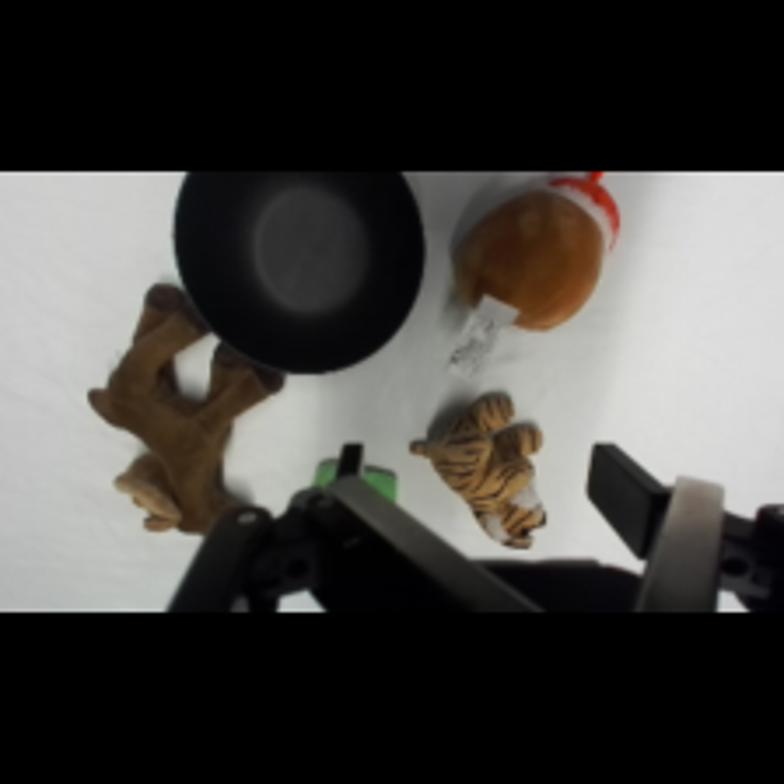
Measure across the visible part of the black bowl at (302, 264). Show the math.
True size ≈ 17.1 cm
Edge pixels: (180, 273), (421, 273)
Apparent size = 421 - 180 = 241 px
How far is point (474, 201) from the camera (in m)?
0.346
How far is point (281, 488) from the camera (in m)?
0.422
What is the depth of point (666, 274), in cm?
36.9
